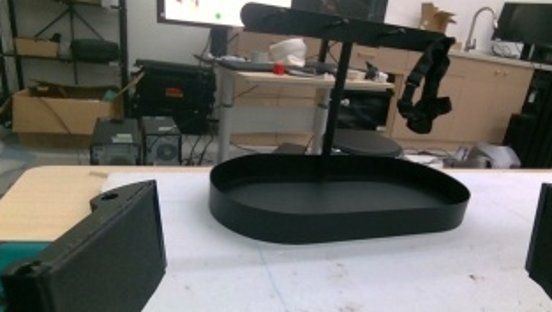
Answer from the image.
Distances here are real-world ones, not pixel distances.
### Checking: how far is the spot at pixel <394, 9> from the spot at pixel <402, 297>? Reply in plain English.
A straight line from the spot at pixel <394, 9> to the spot at pixel <402, 297> would be 11 ft long.

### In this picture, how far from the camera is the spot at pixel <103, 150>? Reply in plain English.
The z-distance from the camera to the spot at pixel <103, 150> is 5 ft.

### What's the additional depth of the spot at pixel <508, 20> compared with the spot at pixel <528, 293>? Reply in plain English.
Taking the spot at pixel <528, 293> as the reference, the spot at pixel <508, 20> is farther away by 10 ft.

